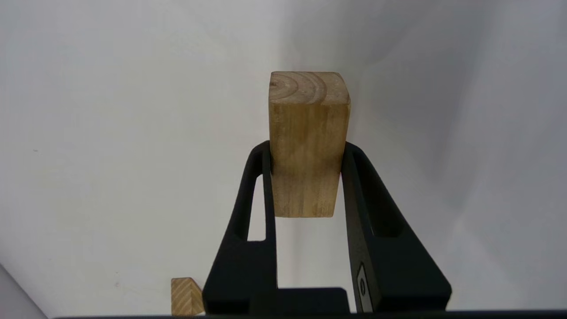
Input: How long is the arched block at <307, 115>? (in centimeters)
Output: about 6.3 cm
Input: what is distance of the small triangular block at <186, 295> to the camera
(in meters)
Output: about 0.275 m
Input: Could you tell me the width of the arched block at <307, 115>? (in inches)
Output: about 1.1 in
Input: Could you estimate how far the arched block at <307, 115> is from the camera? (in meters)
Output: about 0.102 m
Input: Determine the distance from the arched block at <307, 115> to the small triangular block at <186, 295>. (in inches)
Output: about 9.8 in
